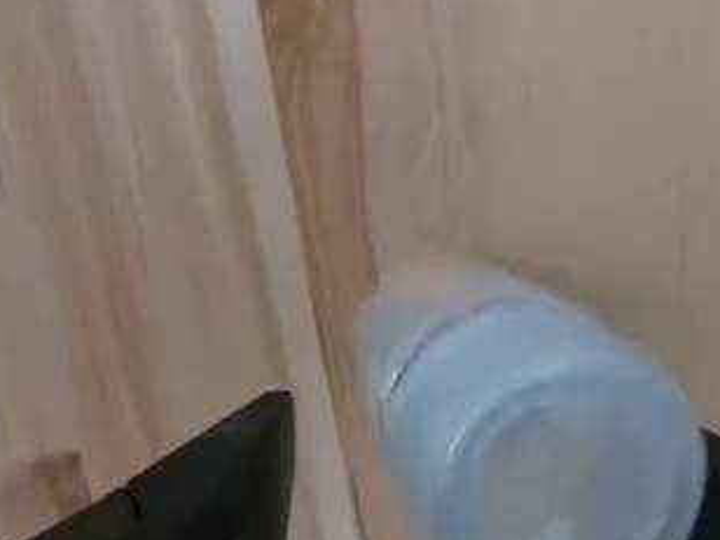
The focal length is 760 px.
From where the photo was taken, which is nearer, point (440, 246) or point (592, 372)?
point (592, 372)

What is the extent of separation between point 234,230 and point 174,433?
0.121 ft

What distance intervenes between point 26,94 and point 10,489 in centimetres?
6.5

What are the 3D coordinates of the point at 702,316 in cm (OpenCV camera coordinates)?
(6.6, 0.9, 14.3)

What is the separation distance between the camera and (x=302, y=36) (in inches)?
5.06

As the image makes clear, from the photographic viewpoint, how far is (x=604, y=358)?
0.074 m

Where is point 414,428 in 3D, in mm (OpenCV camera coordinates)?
(6, 17, 81)

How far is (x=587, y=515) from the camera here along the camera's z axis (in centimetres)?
7.6

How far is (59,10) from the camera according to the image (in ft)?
0.405

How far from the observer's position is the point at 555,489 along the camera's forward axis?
0.242ft

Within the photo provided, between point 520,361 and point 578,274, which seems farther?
point 578,274

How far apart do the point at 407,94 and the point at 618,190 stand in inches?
1.68

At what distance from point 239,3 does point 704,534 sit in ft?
0.340

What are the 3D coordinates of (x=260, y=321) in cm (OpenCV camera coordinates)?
(-1.7, 0.9, 13.2)

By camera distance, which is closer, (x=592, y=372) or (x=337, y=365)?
(x=592, y=372)

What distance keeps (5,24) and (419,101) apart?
0.067 metres

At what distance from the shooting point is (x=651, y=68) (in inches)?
5.39

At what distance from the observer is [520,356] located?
7.5 centimetres

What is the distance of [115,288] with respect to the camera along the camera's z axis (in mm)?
128

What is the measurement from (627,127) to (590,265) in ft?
0.085

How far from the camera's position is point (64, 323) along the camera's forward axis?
0.128 meters
